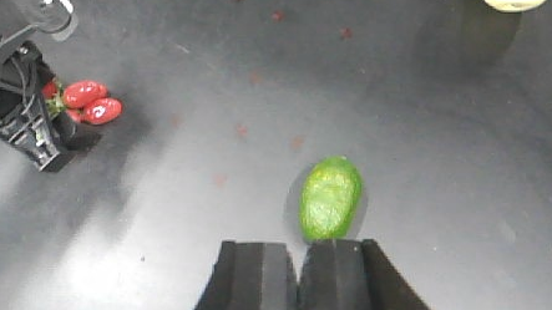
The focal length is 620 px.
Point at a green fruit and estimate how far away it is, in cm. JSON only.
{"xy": [330, 197], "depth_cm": 53.5}
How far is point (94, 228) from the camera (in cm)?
55.9
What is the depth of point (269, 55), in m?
0.638
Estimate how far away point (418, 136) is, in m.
0.609
